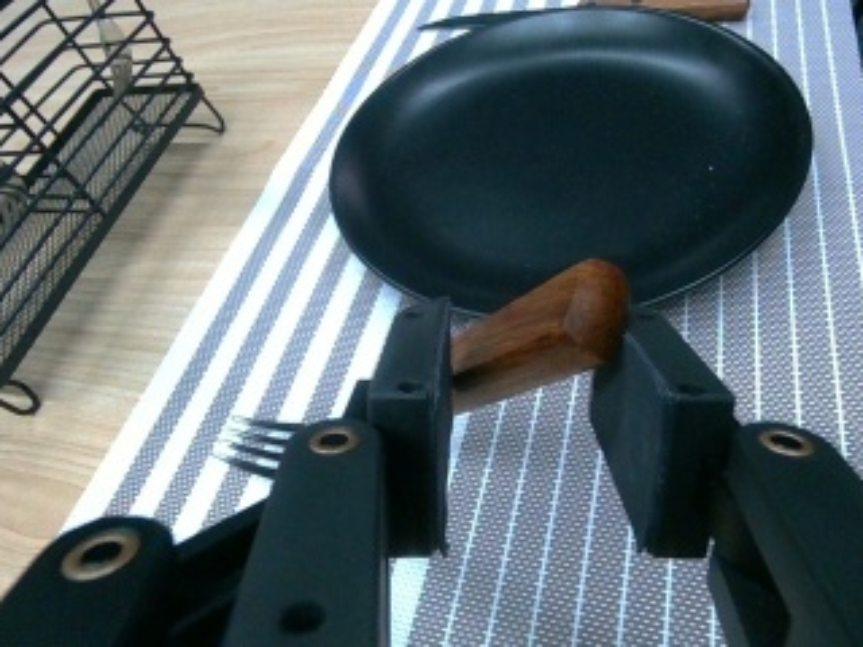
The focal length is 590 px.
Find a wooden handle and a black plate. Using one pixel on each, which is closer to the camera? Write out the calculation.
Wooden handle: at (548, 338), depth ≈ 9.4 cm
Black plate: at (591, 133), depth ≈ 29.0 cm
Comparison: 9.4 < 29.0
Answer: wooden handle
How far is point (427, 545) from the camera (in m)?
0.079
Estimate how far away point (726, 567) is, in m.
0.071
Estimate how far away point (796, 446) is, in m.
0.071
